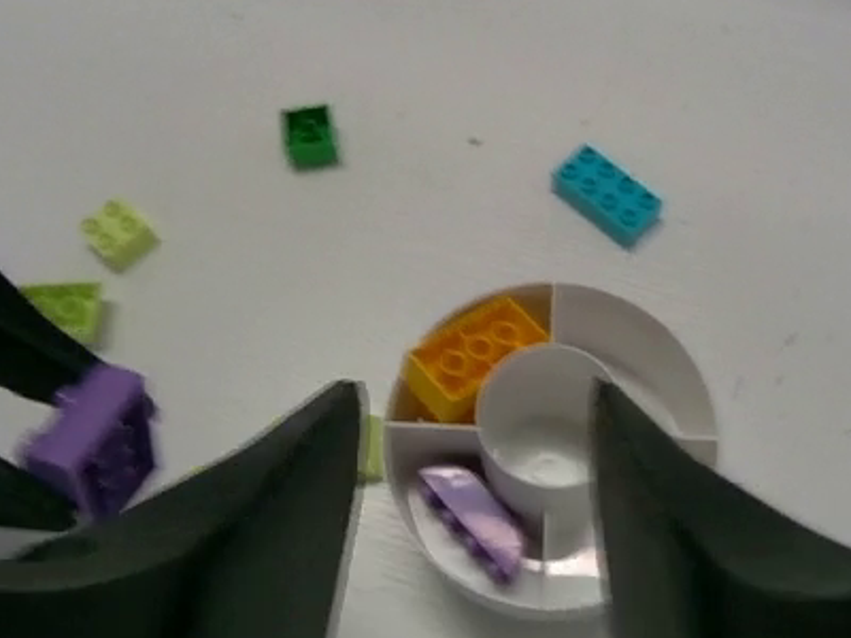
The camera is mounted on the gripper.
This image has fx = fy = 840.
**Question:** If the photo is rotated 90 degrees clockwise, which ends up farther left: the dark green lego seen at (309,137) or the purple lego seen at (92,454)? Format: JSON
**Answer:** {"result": "the purple lego"}

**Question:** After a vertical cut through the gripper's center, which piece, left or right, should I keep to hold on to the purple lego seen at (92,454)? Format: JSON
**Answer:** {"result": "left"}

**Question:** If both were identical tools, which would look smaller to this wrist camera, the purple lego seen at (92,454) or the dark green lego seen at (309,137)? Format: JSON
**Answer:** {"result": "the dark green lego"}

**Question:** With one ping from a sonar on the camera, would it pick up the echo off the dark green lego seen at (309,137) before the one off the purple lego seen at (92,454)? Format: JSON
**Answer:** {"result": "no"}

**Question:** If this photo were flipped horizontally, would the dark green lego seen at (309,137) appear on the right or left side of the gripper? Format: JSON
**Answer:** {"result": "right"}

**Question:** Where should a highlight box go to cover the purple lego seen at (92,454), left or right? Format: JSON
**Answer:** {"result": "left"}

